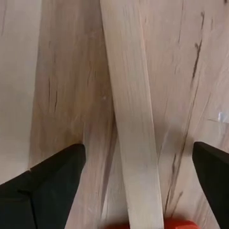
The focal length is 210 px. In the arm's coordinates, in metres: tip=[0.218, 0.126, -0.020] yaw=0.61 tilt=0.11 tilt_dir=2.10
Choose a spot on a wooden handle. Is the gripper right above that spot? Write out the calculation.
Wooden handle: pixel (130, 121)
Spot straight below the gripper: (141, 149)
Gap right in the image ~ -0.007 m
Gap up in the image ~ 0.018 m
Image right, in the arm's axes = (cos(yaw), sin(yaw)) = (cos(0.61), sin(0.61)) = (0.820, 0.573)
Image up, in the arm's axes = (-sin(yaw), cos(yaw)) = (-0.573, 0.820)
Move = gap right * image right + gap up * image up = -0.007 * (0.820, 0.573) + 0.018 * (-0.573, 0.820) = (-0.016, 0.011) m
Goal = tip + move = (0.218, 0.126) + (-0.016, 0.011) = (0.202, 0.137) m
Distance to move = sqrt((-0.016)**2 + 0.011**2) = 0.019 m
Lined up (within 0.02 m)? 0.019 < 0.02, so yes
